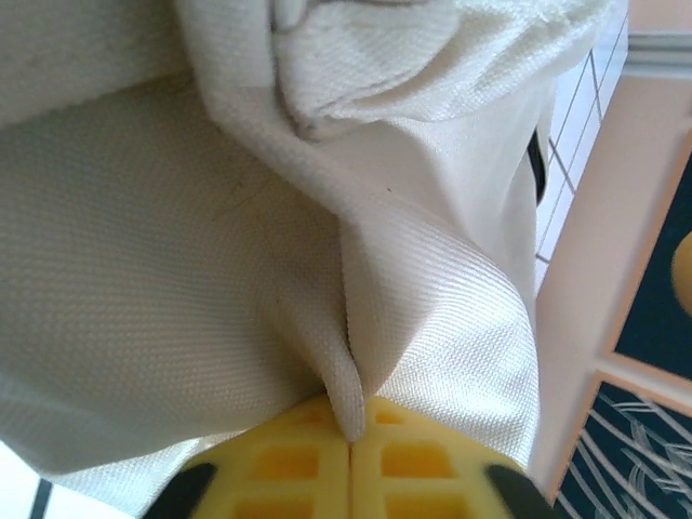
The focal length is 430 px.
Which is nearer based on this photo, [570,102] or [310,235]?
[310,235]

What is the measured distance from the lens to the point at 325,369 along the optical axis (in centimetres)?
7.9

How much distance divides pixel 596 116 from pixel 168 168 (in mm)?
598

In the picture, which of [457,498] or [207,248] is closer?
[457,498]

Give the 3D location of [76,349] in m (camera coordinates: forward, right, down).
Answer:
(0.070, -0.044, 0.015)

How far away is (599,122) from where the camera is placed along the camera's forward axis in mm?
561

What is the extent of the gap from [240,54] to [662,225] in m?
0.675

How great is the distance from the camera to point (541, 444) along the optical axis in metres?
0.624

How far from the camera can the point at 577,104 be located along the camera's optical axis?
0.443 metres

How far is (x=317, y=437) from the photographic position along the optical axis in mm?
73

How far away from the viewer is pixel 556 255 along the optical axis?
63.3 cm

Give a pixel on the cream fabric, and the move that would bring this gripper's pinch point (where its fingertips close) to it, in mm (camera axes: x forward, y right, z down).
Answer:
(351, 389), offset (-17, 0, -11)

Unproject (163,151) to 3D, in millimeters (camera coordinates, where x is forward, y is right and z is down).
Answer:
(82, -35, -21)

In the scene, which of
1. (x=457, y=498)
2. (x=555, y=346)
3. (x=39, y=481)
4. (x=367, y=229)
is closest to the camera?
(x=457, y=498)

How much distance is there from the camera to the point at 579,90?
16.81 inches

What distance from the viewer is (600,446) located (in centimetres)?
58.9

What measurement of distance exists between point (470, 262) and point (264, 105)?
55 millimetres
